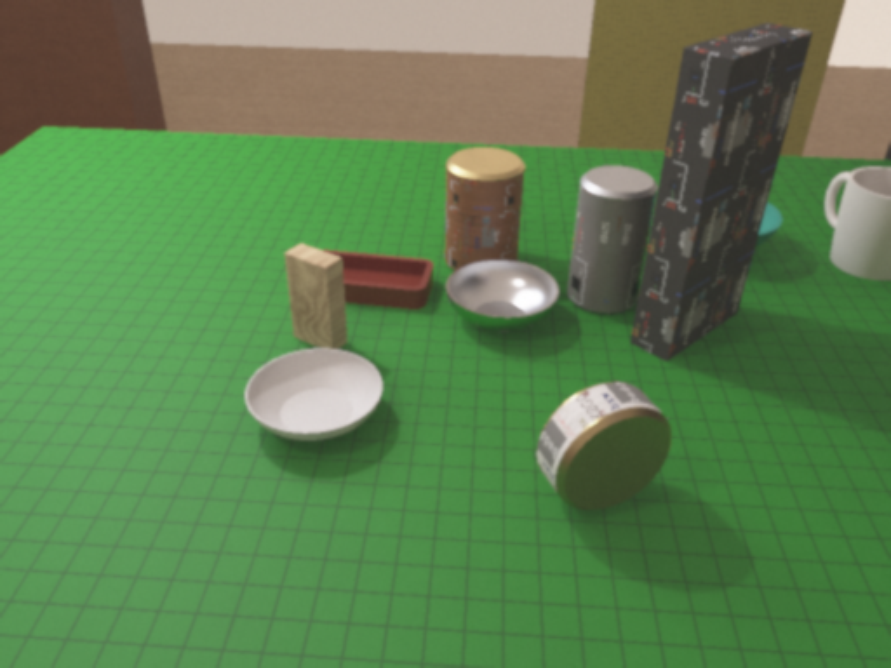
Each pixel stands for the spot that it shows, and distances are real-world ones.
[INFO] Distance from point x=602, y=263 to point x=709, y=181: 0.138 m
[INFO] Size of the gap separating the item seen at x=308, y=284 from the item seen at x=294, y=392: 0.031 m
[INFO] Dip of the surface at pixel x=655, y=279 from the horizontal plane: 90 degrees
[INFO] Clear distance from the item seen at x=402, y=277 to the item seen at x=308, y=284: 0.045 m
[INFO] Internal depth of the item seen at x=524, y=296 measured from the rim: 0.029 m
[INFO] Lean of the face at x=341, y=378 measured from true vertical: 55 degrees
